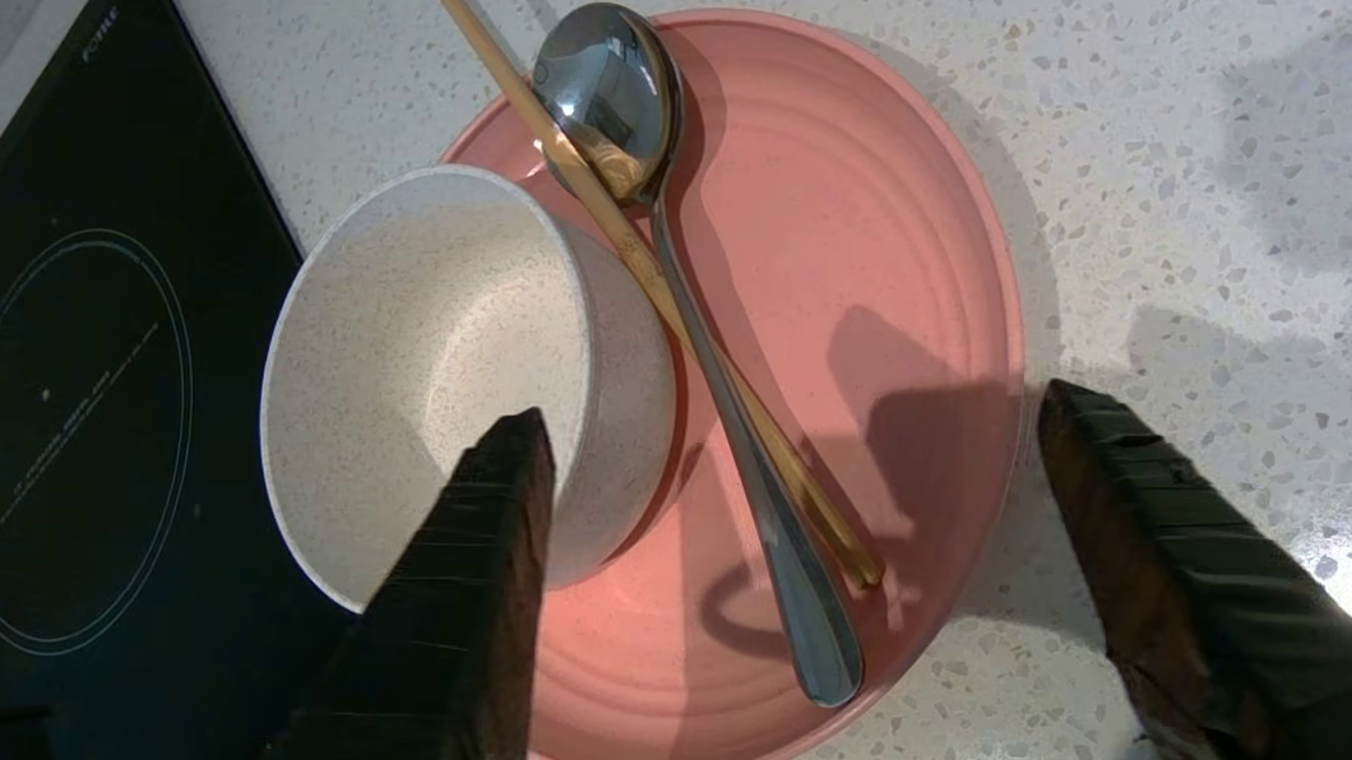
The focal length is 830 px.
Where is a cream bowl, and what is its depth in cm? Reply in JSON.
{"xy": [433, 365], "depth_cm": 26.7}
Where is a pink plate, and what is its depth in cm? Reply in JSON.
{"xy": [842, 313], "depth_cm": 21.3}
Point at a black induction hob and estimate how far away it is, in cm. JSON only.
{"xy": [50, 439], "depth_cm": 37.5}
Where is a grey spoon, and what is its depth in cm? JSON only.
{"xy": [739, 439], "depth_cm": 21.3}
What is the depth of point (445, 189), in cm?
22.2
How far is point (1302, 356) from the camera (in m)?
0.164
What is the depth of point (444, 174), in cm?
21.5
